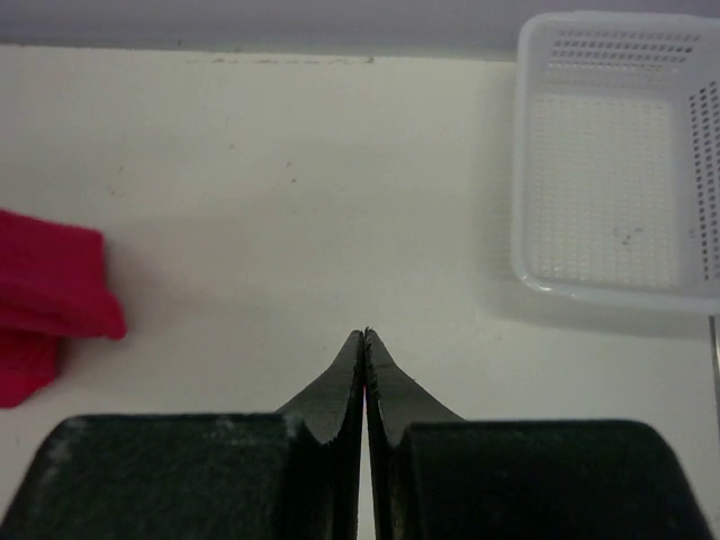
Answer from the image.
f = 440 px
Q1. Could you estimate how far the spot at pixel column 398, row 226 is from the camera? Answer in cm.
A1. 58.1 centimeters

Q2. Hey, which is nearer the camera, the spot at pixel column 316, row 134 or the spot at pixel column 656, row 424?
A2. The spot at pixel column 656, row 424

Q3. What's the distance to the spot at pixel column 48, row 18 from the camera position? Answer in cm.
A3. 67.6 centimeters

